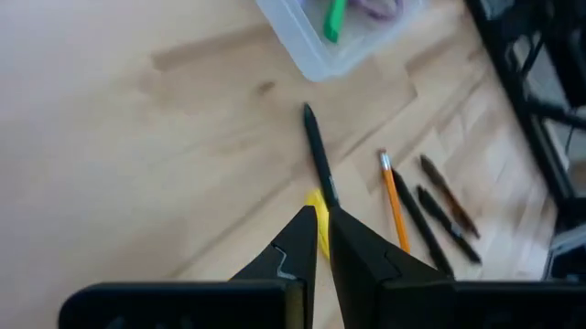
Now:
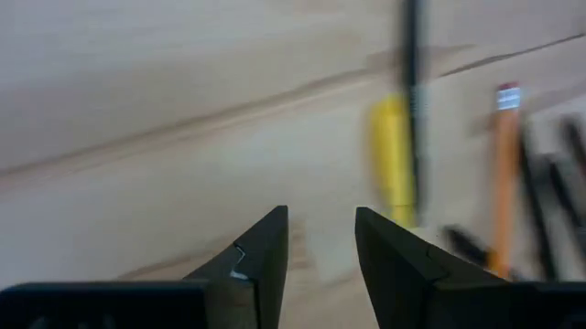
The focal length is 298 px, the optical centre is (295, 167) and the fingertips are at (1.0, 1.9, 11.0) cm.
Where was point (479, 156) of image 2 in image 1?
[379, 203]
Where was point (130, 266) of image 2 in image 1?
out of view
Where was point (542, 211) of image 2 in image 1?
[425, 223]
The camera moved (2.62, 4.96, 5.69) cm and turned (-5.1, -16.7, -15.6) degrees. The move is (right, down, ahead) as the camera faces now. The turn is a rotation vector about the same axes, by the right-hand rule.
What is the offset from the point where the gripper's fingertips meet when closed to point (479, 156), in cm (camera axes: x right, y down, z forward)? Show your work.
In image 1: (379, 203)
Lens distortion: small
Without the rotation = (379, 203) rotated by (5.1, 16.7, 15.6) degrees = (470, 216)
Parallax in y = 216 - 156 = 60 px
Pixels from centre = 216 - 167 = 49 px
Depth = (focal length * move down - pixels from centre * move ahead) / parallax = (298 * 4.96 - 49 * 5.69) / 60 = (1478.08 - 278.81) / 60 = 1199.27 / 60 = 20.0 cm
Right of the camera: about 12.5 cm
Down from the camera: about -0.8 cm
Offset = (right, down, depth) - fingertips = (12.5, -0.8, 20.0) - (1.0, 1.9, 11.0) = (11.5, -2.7, 9.0) cm
Between the fingers? no
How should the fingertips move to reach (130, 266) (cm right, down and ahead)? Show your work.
In image 1: out of view, so can't triangulate
Estimated depth: about 13.0 cm
Right of the camera = (x - centre x) * depth / focal length = (130 - 295) * 13.0 / 298 = -7.2 cm
Down from the camera = (y - centre y) * depth / focal length = (266 - 167) * 13.0 / 298 = 4.3 cm
Offset = (right, down, depth) - fingertips = (-7.2, 4.3, 13.0) - (1.0, 1.9, 11.0) = (-8.2, 2.4, 2.0) cm
Between the fingers? no
